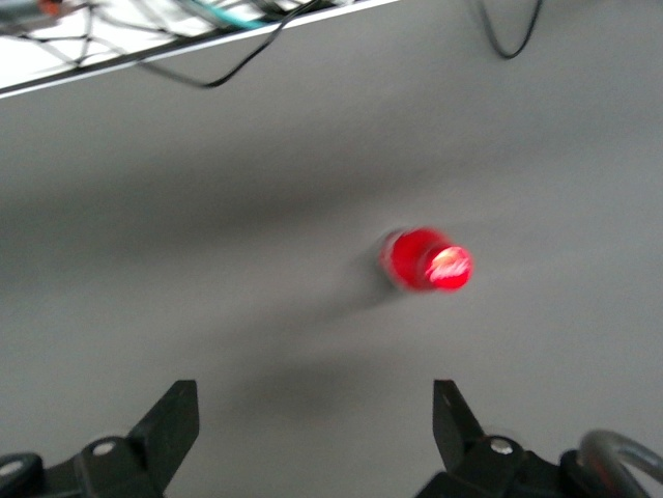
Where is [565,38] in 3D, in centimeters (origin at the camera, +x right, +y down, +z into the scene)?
(24.8, -22.9, 42.9)

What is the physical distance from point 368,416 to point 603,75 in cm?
44.9

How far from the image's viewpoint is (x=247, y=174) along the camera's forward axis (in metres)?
0.419

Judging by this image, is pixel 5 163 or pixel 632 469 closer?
pixel 632 469

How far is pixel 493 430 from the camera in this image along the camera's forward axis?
429mm

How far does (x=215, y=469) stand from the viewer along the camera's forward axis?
421 mm

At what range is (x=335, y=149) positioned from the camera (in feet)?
1.383

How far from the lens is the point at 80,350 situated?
41.5cm

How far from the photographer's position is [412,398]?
42.7cm

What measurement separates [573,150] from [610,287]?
0.510ft

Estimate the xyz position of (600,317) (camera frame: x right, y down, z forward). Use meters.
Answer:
(0.290, 0.075, 0.434)

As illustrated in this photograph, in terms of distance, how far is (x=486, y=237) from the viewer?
1.405 ft

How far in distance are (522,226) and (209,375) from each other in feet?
1.213

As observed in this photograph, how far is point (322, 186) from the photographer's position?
1.383 feet

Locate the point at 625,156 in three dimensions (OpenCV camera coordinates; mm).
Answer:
(317, -102, 433)

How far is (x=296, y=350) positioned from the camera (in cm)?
42.2

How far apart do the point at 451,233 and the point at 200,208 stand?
26.7 cm

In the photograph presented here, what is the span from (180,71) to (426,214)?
299 millimetres

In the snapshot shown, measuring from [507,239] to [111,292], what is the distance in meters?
0.424
